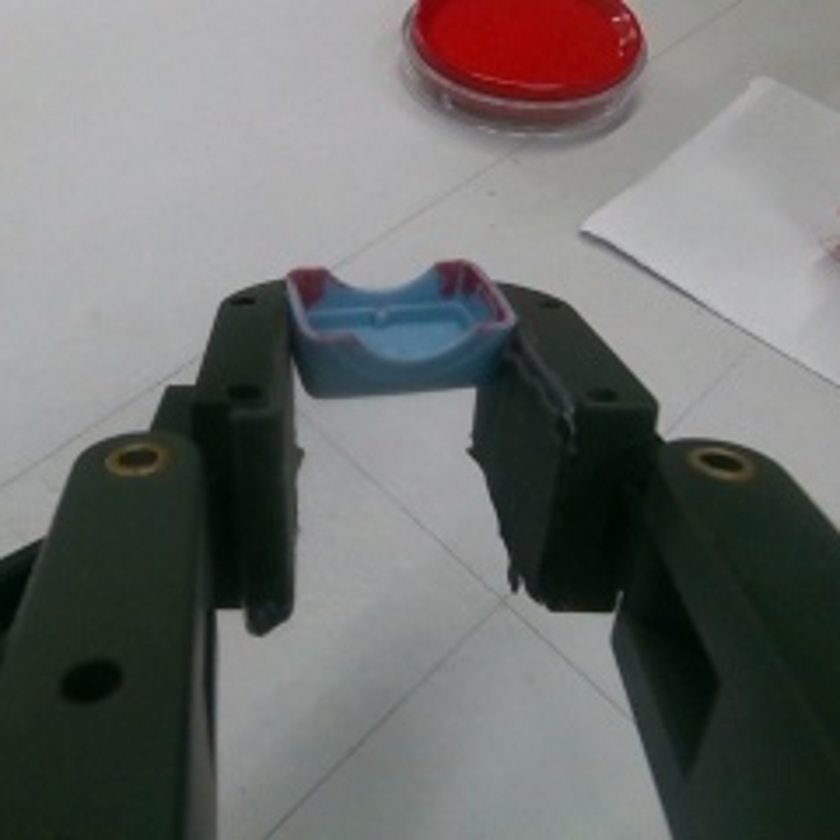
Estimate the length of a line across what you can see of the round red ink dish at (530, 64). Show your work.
True size ~ 7.6 cm
Edges: (404, 66), (642, 66)
Size in pixels = 642 - 404 = 238 px
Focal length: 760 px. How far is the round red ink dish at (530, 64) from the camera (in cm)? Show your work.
Depth = focal length * true size / size in pixels = 760 * 7.6 / 238 = 24.3 cm
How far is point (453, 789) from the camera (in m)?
0.135
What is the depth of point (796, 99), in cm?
25.3
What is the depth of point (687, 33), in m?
0.275
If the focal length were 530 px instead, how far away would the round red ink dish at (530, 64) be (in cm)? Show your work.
Depth = focal length * true size / size in pixels = 530 * 7.6 / 238 = 16.9 cm
